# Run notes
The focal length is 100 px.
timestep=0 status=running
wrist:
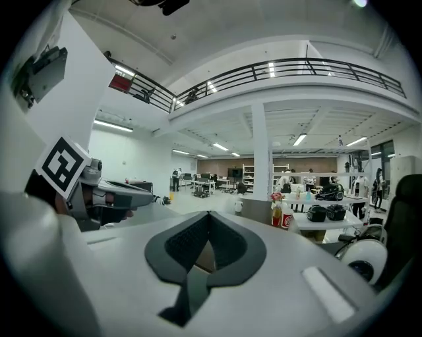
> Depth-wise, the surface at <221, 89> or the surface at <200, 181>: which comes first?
The surface at <221, 89>.
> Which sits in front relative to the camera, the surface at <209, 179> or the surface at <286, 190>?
The surface at <286, 190>.
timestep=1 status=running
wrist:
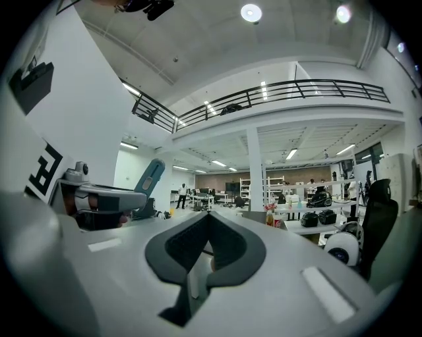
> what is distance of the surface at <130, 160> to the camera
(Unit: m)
2.88 m.
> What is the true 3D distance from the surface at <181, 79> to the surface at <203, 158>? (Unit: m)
3.62 m.
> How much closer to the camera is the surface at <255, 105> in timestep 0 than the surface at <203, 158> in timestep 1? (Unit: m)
3.10 m.
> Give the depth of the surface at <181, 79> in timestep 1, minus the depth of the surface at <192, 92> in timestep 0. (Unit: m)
0.79 m.
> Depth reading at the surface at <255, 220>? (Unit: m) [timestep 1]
1.07 m.
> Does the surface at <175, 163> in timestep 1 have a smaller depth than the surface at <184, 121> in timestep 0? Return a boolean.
False
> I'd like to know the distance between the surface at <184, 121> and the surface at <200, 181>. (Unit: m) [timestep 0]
3.65 m.
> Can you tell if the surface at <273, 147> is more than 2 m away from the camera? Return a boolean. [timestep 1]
True
